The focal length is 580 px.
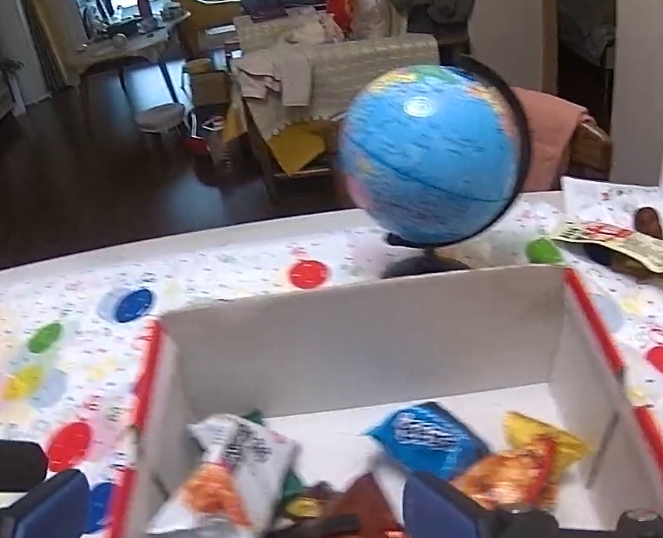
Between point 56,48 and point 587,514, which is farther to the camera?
point 56,48

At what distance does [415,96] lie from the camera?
394mm

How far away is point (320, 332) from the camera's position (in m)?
0.384

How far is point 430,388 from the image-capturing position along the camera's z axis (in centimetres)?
41.9

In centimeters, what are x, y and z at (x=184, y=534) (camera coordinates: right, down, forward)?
(-7.6, 14.0, 27.8)

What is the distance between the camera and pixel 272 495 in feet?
1.077

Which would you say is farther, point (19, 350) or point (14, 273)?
point (14, 273)

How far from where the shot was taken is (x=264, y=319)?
37.6 cm

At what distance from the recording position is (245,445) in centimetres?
34.0

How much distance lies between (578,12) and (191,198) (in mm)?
2638

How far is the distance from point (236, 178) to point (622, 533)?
248.7cm

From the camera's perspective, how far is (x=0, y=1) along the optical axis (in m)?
3.771

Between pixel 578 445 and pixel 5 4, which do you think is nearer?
pixel 578 445

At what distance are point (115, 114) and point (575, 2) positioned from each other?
3.070 meters

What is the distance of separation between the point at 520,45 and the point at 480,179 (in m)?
1.895

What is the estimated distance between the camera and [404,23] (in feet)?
6.431

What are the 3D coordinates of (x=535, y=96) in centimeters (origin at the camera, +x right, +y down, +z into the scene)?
(31.5, -26.7, 82.5)

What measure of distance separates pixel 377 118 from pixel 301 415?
0.224m

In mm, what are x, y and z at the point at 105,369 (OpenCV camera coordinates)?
(-202, 88, 487)

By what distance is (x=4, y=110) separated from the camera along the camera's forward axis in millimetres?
3804

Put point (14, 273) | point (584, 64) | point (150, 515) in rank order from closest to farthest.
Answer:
1. point (150, 515)
2. point (14, 273)
3. point (584, 64)

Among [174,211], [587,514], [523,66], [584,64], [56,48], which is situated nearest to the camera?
[587,514]

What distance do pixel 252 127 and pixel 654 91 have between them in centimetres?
144.8
